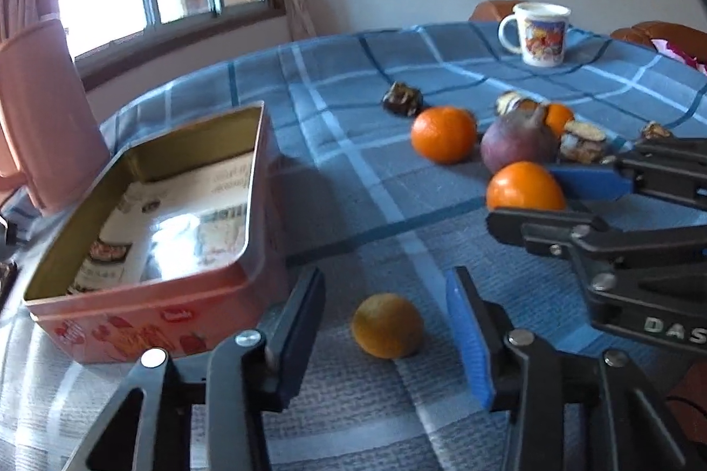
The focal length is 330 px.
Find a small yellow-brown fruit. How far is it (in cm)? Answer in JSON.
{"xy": [389, 325], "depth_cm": 11.0}
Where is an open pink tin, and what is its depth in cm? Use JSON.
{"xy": [146, 222], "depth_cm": 20.8}
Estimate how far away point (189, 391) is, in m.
0.06
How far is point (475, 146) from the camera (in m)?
0.25
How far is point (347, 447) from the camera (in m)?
0.09
